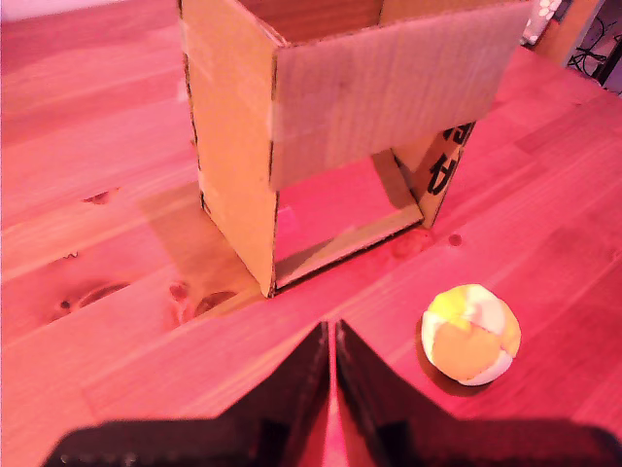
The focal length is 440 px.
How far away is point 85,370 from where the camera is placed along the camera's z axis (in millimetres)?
256

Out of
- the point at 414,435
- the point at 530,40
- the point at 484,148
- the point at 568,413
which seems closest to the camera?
the point at 414,435

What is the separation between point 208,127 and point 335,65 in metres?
0.10

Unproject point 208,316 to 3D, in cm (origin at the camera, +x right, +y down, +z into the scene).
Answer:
(-6.9, 5.2, 28.5)

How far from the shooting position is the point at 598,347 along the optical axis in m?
0.30

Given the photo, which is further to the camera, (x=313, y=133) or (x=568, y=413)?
(x=568, y=413)

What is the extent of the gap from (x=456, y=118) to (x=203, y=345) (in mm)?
208

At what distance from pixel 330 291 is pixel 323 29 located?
0.18 metres

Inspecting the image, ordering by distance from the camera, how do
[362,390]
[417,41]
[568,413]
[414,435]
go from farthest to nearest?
[568,413], [417,41], [362,390], [414,435]

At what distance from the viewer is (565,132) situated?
1.533 ft

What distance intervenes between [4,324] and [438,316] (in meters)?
0.27

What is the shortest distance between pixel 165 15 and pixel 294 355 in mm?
579

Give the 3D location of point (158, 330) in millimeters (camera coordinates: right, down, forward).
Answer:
(-97, 58, 276)

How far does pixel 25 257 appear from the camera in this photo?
0.992 feet

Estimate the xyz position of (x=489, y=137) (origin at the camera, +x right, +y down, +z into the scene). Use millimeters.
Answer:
(179, -102, 449)

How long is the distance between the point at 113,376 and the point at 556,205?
1.222ft

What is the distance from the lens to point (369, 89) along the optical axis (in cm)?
20.8

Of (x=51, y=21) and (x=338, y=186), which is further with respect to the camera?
(x=51, y=21)

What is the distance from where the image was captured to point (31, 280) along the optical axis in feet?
0.95

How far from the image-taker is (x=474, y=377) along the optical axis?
9.93 inches

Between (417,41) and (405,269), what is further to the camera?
(405,269)

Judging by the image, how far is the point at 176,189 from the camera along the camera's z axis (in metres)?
0.36

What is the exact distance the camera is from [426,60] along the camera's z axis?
21.5cm
